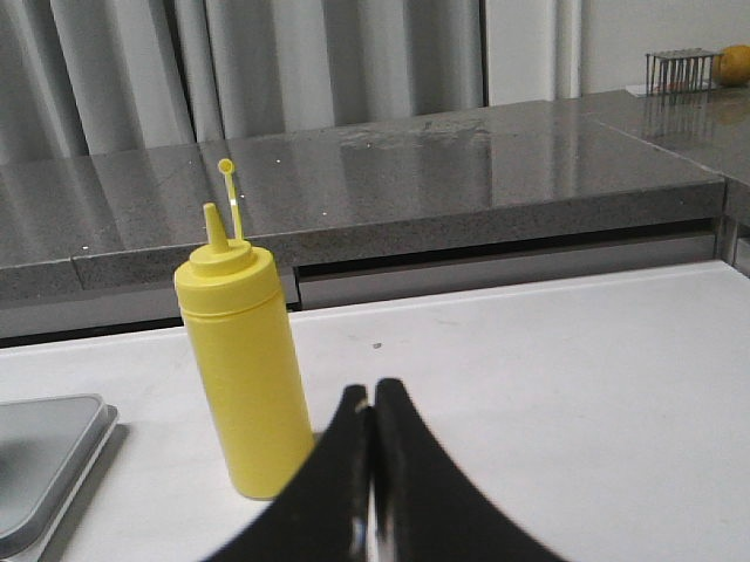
Prompt: In the approach direction, what's the distance between the fingertips and the bottle in millimetres? Just the number.
Response: 205

Prompt: How far left or right should I steer the arm to line up with the bottle in millimetres? Just the number. Use signs: + is left.
Response: 86

